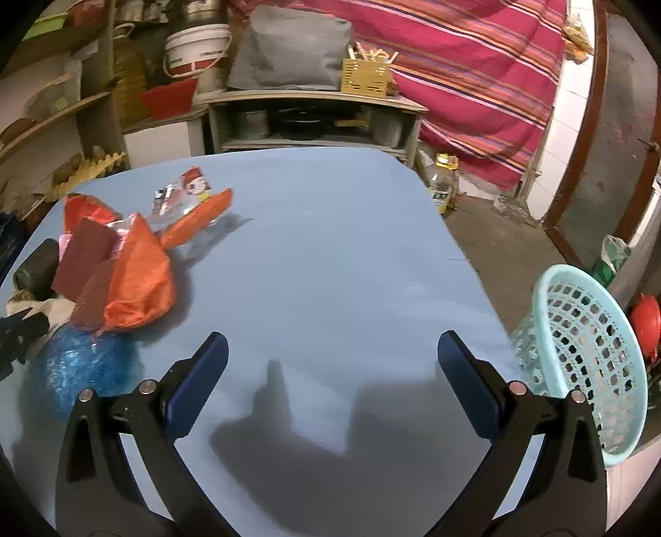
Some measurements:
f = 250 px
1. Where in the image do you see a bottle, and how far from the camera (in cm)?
(x=444, y=182), 107.3 cm
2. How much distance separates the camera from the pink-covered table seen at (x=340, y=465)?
no pink-covered table in view
